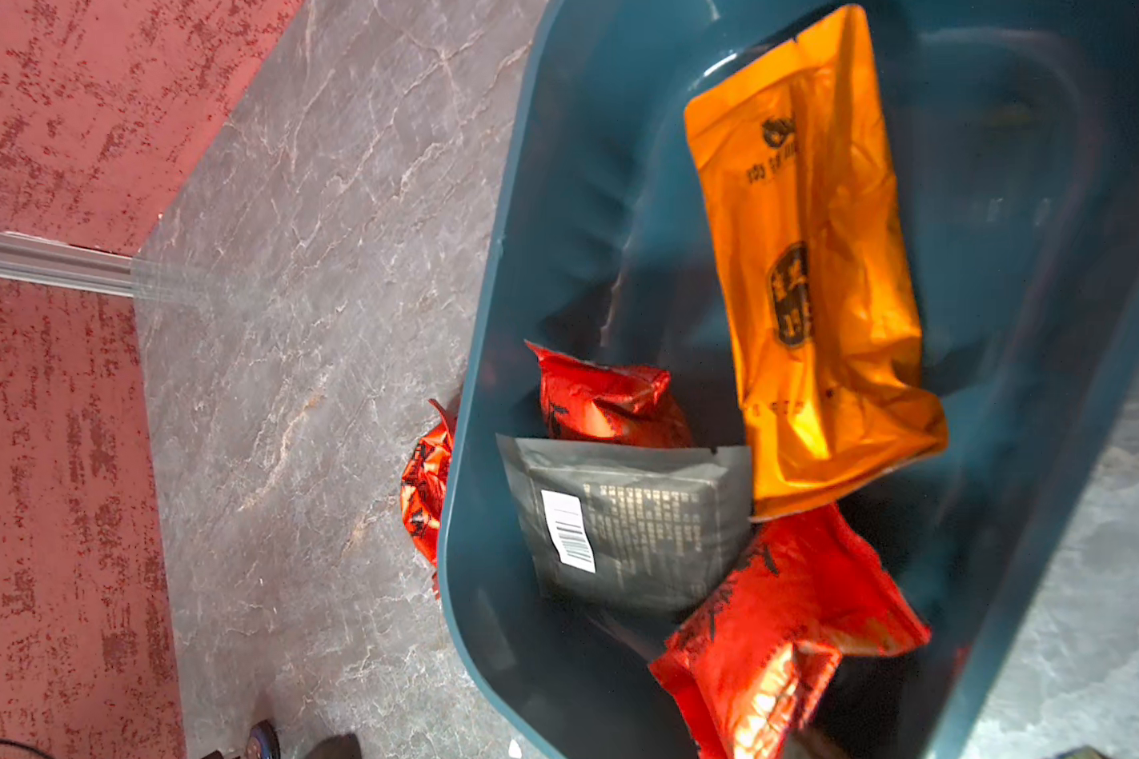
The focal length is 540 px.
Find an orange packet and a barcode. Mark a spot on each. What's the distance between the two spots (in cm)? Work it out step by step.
Orange packet: at (789, 137), depth ≈ 15.5 cm
Barcode: at (565, 509), depth ≈ 19.8 cm
Gap in the image plane ≈ 12.2 cm
Depth gap = 19.8 - 15.5 = 4.3 cm
Straight-line distance = sqrt(gap in the image plane^2 + depth gap^2) = sqrt(12.2^2 + 4.3^2) = 12.9 cm
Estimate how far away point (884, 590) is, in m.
0.14
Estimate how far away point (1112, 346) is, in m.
0.10
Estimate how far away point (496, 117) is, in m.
0.27
